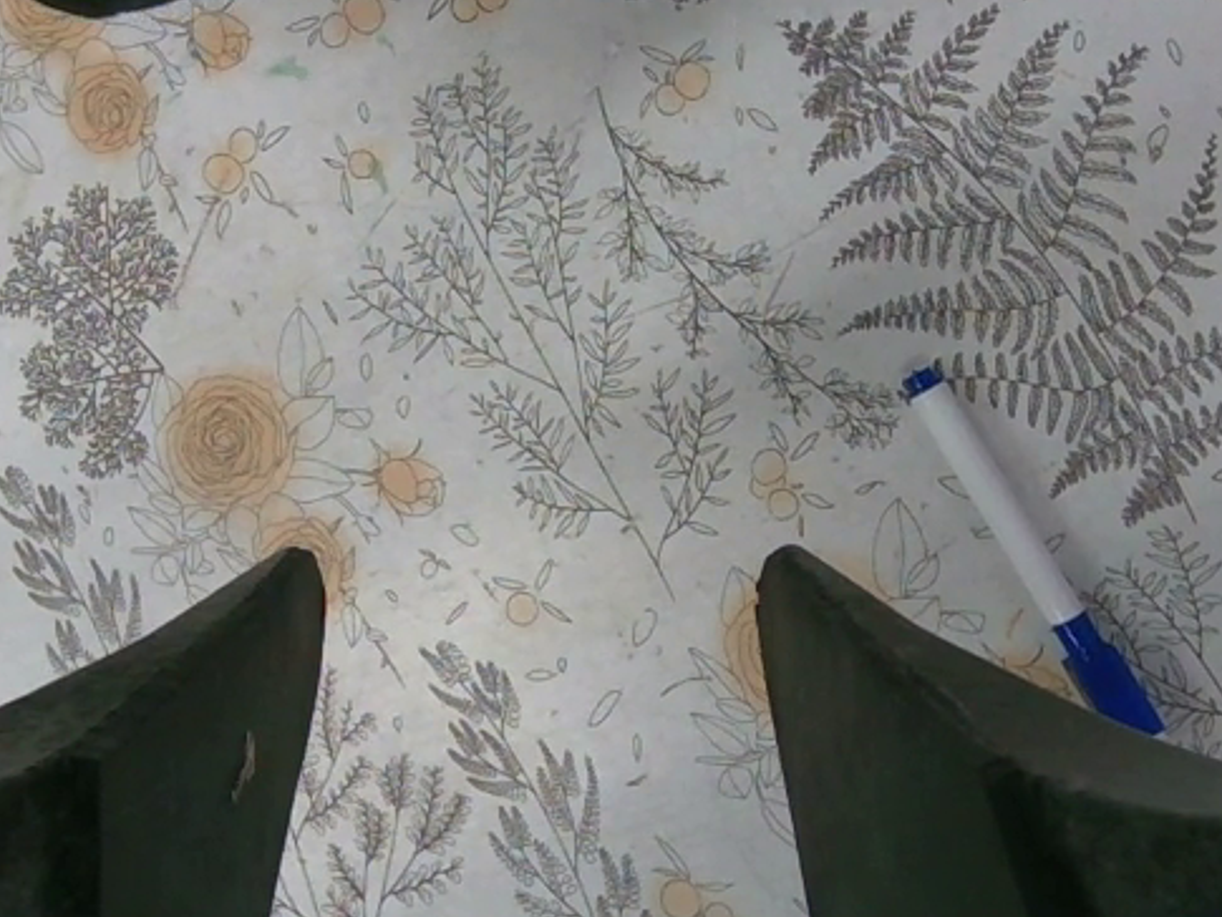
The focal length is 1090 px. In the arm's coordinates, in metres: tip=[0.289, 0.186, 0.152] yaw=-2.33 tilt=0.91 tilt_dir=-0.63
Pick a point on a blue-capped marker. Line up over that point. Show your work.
Blue-capped marker: at (1102, 671)
Going straight down, the gripper lands at: (640, 515)
Offset right in the picture ≈ 0.113 m
Offset up in the picture ≈ -0.038 m
Picture right, in the arm's axes = (cos(yaw), sin(yaw)) = (cos(-2.33), sin(-2.33)) = (-0.688, -0.725)
Picture up, in the arm's axes = (-sin(yaw), cos(yaw)) = (0.725, -0.688)
Move = offset right × picture right + offset up × picture up = 0.113 × (-0.688, -0.725) + (-0.038) × (0.725, -0.688) = (-0.105, -0.056) m
Goal = tip + move = (0.289, 0.186) + (-0.105, -0.056) = (0.184, 0.130) m
Distance to move = √((-0.105)² + (-0.056)²) = 0.119 m
Lined up to begin with (within 0.02 m)? 0.119 ≥ 0.02, so no
